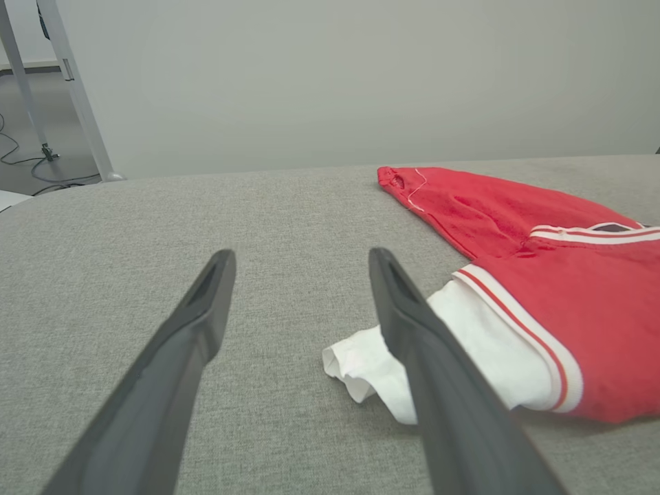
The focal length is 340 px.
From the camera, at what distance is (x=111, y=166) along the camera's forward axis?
564mm

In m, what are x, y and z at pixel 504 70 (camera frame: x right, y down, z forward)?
(0.277, -0.282, 0.553)

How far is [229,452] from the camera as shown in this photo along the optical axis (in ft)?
0.514

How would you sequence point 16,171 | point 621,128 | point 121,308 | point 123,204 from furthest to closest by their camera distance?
point 16,171
point 621,128
point 123,204
point 121,308

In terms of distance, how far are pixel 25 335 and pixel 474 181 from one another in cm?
38.1

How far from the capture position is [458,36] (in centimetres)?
51.1

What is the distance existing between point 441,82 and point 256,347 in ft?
1.737

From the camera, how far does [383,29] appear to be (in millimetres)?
489

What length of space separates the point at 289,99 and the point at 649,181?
1.582ft

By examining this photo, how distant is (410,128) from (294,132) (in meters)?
0.200

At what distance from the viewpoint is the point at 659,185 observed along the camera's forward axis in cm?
41.4

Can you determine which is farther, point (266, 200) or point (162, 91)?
point (162, 91)

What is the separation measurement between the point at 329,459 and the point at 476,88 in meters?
0.592

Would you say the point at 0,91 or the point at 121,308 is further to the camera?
the point at 0,91

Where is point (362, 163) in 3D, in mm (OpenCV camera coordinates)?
(59, -154, 625)

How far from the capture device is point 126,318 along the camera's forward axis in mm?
205

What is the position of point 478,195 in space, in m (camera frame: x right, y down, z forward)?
(0.134, -0.048, 0.321)

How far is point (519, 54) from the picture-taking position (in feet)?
1.772

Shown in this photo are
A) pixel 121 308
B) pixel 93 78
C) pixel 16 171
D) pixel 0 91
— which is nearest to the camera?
pixel 121 308

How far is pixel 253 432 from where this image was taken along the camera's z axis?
0.164m

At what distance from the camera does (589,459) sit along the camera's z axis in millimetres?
173

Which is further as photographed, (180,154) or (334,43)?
(180,154)

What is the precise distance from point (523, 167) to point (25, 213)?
21.94 inches
